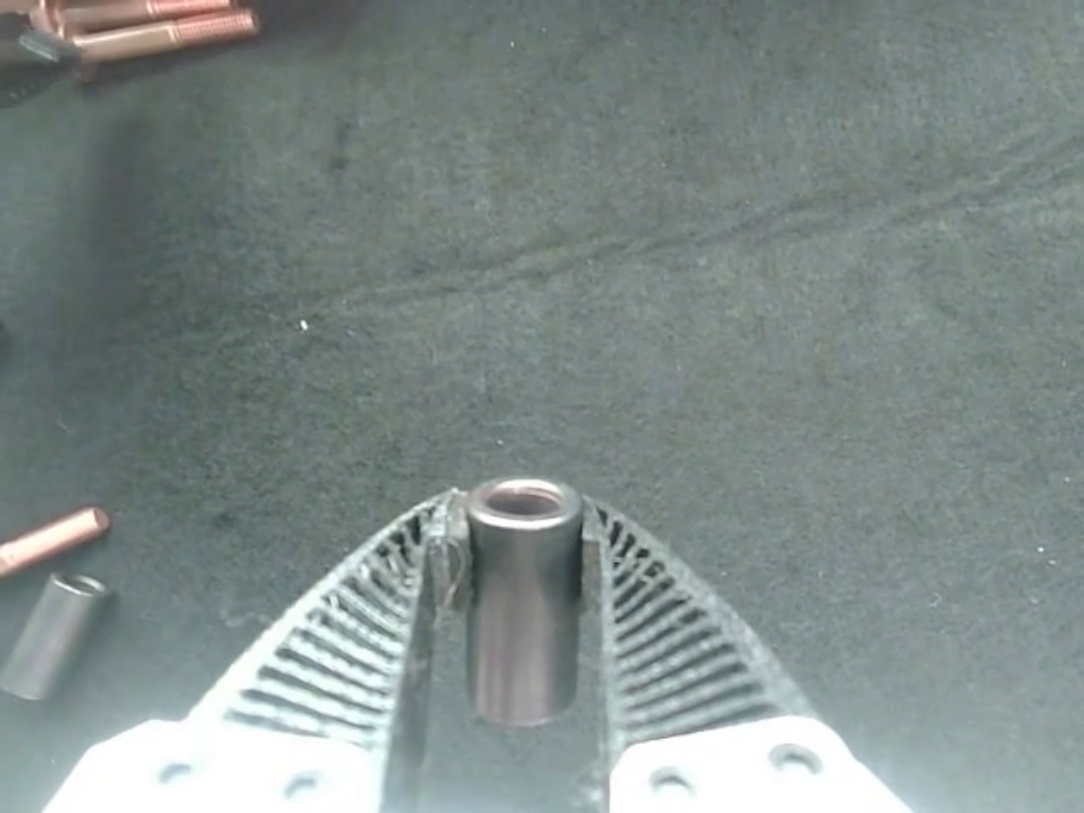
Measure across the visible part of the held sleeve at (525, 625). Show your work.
Physical size ≈ 4.1 cm
Opposite edges: (525, 480), (525, 725)
Size in the image = 725 − 480 = 245 px
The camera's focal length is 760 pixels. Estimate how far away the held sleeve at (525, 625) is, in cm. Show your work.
Depth = focal length × physical size ÷ size in the image = 760 × 4.1 ÷ 245 = 12.7 cm
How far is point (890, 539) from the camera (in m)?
0.21
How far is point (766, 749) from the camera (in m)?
0.08
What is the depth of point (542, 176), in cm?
24.6
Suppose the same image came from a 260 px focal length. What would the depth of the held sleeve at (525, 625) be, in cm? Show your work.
Depth = focal length × physical size ÷ size in the image = 260 × 4.1 ÷ 245 = 4.4 cm
